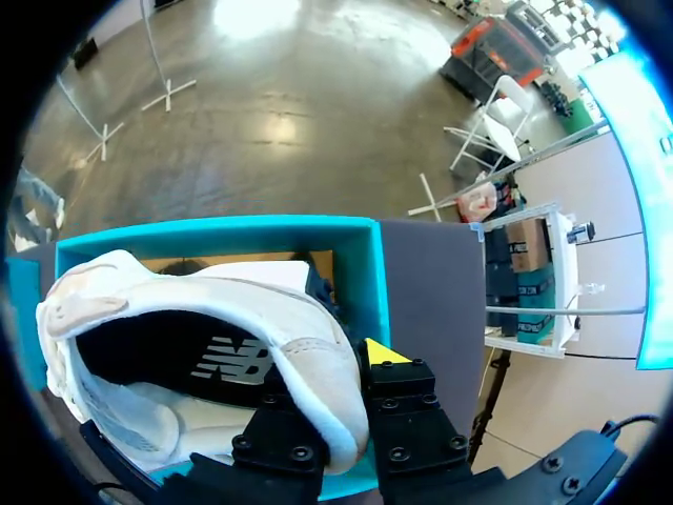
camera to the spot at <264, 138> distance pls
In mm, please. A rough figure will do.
The depth is 1067 millimetres.
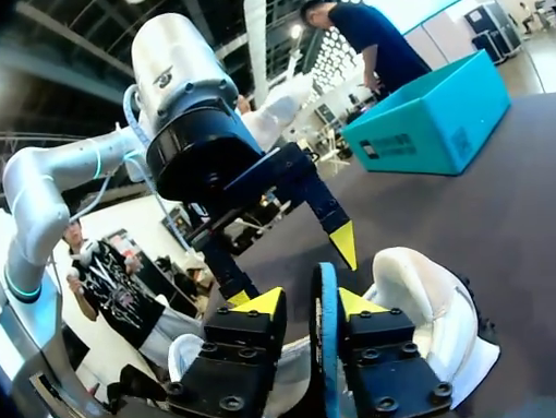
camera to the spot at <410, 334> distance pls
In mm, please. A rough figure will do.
The depth is 64 millimetres.
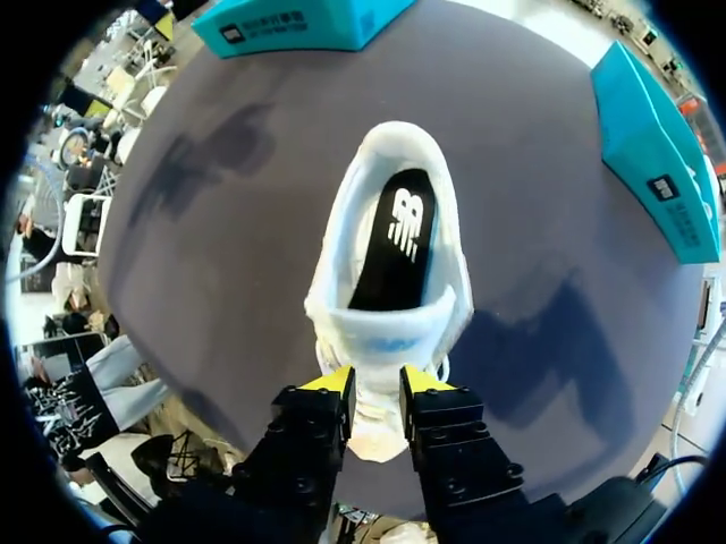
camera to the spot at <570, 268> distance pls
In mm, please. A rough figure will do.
The depth is 218 millimetres.
